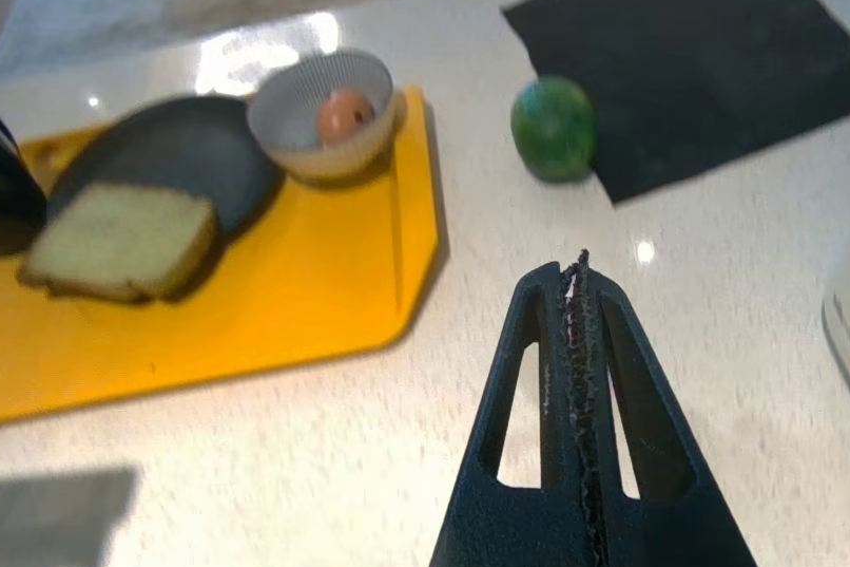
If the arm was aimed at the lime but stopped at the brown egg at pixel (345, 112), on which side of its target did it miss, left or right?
left
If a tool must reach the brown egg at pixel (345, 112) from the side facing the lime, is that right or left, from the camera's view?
right
